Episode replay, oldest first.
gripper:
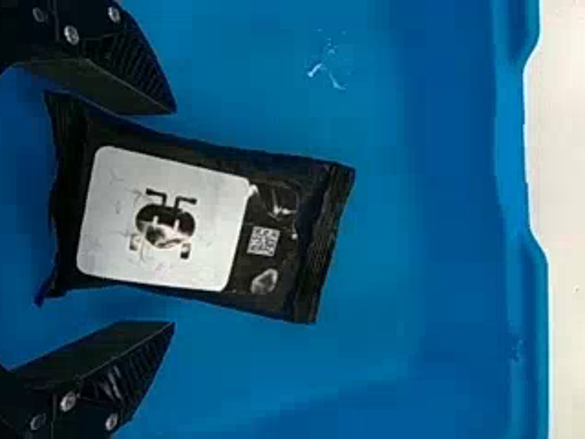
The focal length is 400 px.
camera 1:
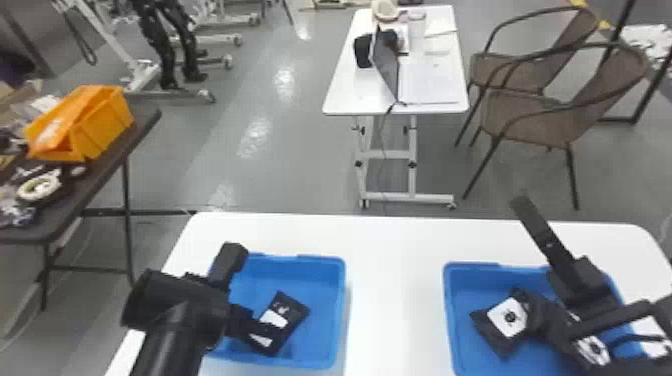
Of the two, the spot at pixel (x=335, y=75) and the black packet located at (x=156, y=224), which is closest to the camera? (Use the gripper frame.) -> the black packet located at (x=156, y=224)
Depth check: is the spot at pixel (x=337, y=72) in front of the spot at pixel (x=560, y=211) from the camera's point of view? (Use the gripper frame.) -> yes
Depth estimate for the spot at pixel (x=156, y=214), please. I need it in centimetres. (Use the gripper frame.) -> 17.6 cm
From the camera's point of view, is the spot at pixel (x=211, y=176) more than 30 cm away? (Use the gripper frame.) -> no
